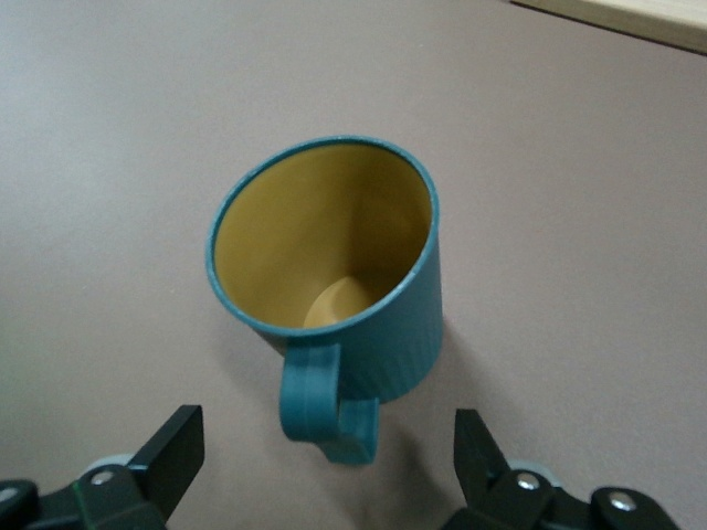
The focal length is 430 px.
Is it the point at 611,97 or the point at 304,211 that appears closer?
the point at 304,211

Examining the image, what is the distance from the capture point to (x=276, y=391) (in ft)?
0.720

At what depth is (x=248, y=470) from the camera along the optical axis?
20.1 centimetres

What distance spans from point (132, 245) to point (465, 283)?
0.741ft

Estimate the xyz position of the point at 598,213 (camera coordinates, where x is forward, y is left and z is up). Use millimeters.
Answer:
(235, -133, 31)

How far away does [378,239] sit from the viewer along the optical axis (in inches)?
8.26

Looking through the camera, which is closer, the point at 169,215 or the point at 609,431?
the point at 609,431

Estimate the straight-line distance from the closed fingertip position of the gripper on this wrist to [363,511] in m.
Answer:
0.048

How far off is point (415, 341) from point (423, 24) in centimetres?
31.6

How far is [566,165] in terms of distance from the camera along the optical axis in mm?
257

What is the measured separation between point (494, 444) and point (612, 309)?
0.121 metres

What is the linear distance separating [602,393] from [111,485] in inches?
7.41

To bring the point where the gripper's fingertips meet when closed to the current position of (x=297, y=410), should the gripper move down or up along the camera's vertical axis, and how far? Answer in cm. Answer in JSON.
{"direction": "up", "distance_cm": 2.1}

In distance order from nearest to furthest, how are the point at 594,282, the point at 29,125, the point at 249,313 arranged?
the point at 249,313
the point at 594,282
the point at 29,125

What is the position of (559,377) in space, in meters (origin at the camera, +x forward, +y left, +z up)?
(0.195, -0.093, -0.049)

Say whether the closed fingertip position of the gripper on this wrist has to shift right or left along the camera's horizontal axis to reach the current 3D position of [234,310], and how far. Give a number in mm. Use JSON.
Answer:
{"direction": "left", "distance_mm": 28}

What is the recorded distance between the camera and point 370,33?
1.233ft

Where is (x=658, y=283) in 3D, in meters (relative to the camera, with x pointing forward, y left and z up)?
(0.208, -0.148, -0.007)

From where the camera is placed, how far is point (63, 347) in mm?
262

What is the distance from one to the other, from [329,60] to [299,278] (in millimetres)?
241

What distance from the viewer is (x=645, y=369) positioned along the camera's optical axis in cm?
18.9

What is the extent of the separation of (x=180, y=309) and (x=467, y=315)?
168 mm

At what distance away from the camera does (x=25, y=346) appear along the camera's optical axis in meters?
0.268

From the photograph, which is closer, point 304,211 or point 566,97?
point 304,211

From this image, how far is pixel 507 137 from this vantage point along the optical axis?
27.8 centimetres

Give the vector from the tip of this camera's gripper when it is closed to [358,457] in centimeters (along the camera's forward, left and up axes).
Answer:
(1.5, -1.1, -1.7)

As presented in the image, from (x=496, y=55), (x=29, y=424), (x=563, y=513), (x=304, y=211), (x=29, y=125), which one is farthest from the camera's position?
(x=29, y=125)
